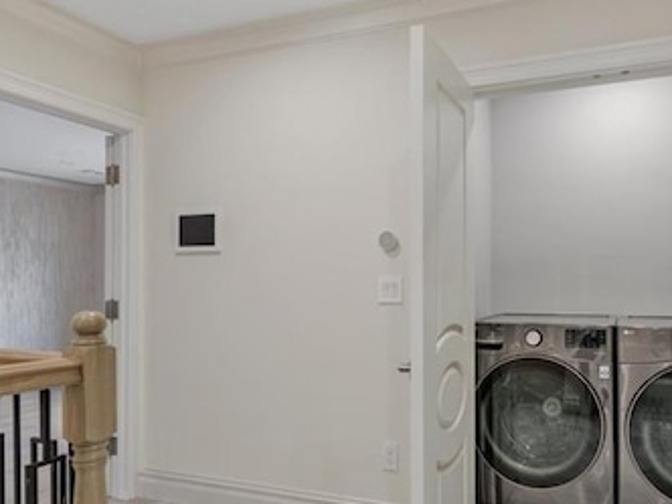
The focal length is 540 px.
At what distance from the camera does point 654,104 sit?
8.50ft

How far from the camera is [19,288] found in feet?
24.3

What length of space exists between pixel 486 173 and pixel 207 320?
1667 millimetres

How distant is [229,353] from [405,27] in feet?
5.91

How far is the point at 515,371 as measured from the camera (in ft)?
7.24

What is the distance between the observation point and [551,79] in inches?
84.2

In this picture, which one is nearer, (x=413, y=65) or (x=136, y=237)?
(x=413, y=65)

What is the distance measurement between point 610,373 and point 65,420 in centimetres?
183

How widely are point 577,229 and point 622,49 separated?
1.02m

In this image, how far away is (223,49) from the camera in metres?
3.02

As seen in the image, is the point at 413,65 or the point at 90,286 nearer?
the point at 413,65

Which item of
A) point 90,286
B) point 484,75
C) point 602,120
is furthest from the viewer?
point 90,286

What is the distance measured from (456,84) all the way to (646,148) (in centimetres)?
128

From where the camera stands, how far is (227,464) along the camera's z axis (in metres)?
2.90

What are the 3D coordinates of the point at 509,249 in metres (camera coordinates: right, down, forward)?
(0.98, -0.01, 2.92)

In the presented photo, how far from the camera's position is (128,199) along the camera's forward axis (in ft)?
10.6

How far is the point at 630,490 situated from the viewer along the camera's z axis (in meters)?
1.92

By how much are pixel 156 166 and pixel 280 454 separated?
167 centimetres

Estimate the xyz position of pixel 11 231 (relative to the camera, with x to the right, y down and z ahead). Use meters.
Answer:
(-3.63, -0.20, 7.31)

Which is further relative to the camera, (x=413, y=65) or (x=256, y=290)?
(x=256, y=290)

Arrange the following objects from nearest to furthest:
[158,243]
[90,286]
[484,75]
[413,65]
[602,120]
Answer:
[413,65] < [484,75] < [602,120] < [158,243] < [90,286]

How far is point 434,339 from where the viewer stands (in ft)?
5.79

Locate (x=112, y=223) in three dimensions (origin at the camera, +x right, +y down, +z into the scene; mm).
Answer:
(-1153, -139, 3288)
